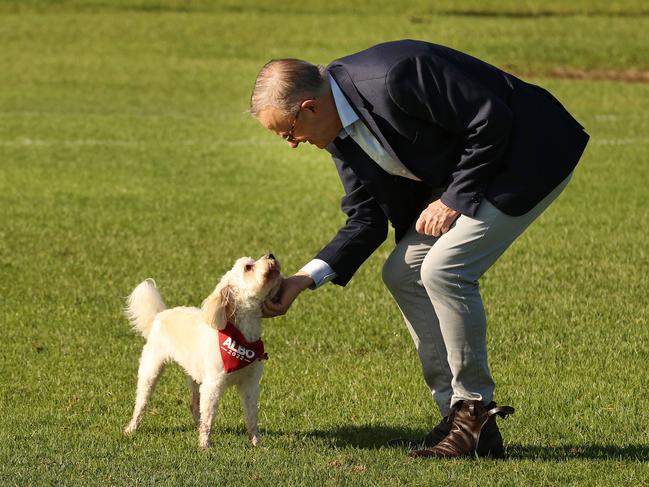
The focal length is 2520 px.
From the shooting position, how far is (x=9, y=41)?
63.5 metres

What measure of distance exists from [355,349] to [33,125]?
23697mm

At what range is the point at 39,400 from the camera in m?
14.3

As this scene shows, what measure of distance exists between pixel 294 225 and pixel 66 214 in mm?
2546

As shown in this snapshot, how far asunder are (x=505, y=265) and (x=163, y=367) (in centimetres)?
904

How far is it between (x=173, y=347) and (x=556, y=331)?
202 inches

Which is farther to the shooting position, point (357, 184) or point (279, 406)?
point (279, 406)

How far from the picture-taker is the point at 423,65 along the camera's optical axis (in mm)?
10484

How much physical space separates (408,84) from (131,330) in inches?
293

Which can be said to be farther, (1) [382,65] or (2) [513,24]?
(2) [513,24]

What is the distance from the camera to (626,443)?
12.4 meters

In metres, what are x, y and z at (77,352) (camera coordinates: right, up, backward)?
(-1.61, -0.71, -16.42)

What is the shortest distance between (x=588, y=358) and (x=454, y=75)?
228 inches

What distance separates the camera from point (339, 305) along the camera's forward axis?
62.8 ft

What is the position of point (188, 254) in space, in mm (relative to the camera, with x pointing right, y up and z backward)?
(-1236, -100, -22859)

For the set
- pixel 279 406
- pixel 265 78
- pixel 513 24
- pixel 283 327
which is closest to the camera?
pixel 265 78

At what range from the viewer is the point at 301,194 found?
97.8ft

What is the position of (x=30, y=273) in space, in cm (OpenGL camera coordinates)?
(-246, -25, -2108)

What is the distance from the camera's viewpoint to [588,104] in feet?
153

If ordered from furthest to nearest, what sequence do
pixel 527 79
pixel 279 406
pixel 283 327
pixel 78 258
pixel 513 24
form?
1. pixel 513 24
2. pixel 527 79
3. pixel 78 258
4. pixel 283 327
5. pixel 279 406

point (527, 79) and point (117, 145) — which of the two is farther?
point (527, 79)

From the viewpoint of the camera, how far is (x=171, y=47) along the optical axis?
210 ft

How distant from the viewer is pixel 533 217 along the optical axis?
11.2 m
